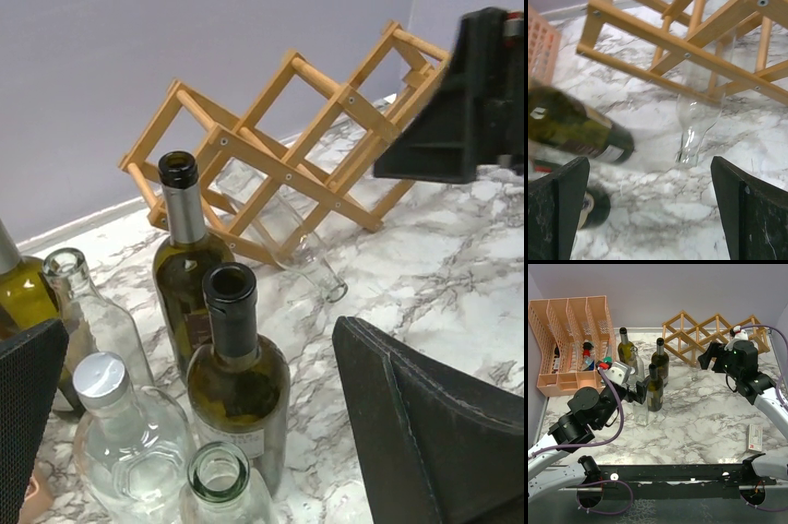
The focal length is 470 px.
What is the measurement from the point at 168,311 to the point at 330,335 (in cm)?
23.5

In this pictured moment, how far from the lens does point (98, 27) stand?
23.02 inches

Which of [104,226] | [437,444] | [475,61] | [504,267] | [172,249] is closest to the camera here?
[437,444]

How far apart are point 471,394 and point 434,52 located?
590mm

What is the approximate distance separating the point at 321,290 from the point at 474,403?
54.6 cm

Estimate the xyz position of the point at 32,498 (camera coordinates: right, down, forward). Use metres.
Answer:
(-0.212, 0.219, 0.415)

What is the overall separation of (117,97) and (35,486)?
0.50m

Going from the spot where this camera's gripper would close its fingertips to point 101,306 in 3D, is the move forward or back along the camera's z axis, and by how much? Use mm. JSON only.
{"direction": "forward", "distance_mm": 199}

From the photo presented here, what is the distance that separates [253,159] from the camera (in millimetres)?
494

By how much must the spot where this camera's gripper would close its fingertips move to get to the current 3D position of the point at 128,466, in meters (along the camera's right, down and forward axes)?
(-0.074, 0.122, 0.173)

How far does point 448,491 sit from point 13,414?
9.3cm

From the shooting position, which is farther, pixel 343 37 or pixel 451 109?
pixel 343 37

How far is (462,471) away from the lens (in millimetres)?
78

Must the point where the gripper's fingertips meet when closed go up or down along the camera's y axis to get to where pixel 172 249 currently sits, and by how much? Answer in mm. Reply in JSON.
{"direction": "up", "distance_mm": 31}

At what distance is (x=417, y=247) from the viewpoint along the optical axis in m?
0.68

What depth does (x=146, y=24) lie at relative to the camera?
61.6cm

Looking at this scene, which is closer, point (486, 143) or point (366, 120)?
point (486, 143)

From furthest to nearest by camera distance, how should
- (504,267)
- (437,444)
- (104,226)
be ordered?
(104,226), (504,267), (437,444)

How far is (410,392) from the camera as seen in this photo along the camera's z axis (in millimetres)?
97

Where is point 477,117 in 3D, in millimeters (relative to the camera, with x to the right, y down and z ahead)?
(132, -89, 302)

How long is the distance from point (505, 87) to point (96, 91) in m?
0.52

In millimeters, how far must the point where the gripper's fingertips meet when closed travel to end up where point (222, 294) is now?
116

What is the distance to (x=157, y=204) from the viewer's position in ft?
1.62

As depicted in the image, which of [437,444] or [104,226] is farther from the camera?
[104,226]

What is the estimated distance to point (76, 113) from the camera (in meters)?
0.63

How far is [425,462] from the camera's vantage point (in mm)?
91

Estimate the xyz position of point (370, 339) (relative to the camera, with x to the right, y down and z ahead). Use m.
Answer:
(0.027, 0.020, 0.123)
